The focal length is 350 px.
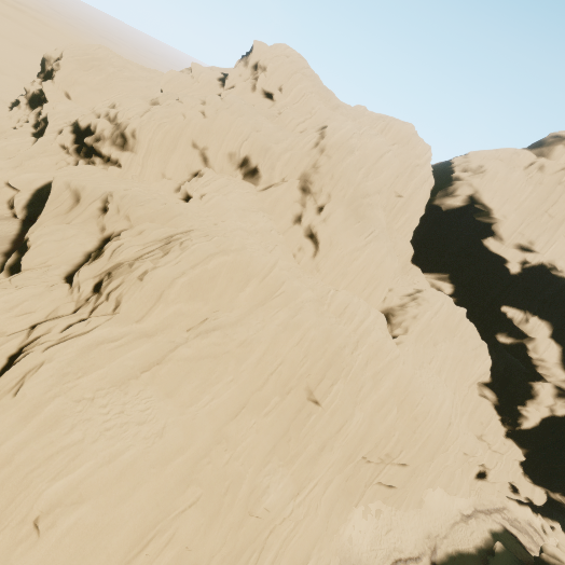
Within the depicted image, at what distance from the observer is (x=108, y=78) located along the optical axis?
49662mm

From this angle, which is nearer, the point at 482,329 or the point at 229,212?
the point at 229,212

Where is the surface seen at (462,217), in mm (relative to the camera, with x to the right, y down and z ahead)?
(22921, -8369, 45459)

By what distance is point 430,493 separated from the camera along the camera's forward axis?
33.8 m

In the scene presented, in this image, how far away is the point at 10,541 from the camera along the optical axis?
11.0 m

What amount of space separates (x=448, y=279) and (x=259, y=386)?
1392 inches

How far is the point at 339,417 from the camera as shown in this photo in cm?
2332

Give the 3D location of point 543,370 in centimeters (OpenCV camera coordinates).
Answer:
(2793, 943, 3823)

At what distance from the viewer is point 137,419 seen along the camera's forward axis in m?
13.8

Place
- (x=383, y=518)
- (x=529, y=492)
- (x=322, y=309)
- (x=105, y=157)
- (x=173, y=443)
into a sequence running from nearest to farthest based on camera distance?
1. (x=173, y=443)
2. (x=322, y=309)
3. (x=383, y=518)
4. (x=105, y=157)
5. (x=529, y=492)

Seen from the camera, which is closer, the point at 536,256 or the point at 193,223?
the point at 193,223

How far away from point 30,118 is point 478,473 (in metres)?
72.2

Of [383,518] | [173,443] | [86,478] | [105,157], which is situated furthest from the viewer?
[105,157]

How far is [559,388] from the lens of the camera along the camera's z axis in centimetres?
3742

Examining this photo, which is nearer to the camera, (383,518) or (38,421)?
(38,421)

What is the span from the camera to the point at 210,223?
87.2ft

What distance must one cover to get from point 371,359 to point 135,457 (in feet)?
61.5

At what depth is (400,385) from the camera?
29.8m

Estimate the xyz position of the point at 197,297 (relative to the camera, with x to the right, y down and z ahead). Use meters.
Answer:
(-4.73, 0.81, 18.94)

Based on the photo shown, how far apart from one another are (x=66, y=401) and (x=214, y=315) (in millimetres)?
8674

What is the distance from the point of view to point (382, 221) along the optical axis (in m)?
39.0

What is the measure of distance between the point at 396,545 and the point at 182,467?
23.9m

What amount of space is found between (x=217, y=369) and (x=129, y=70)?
55.6m
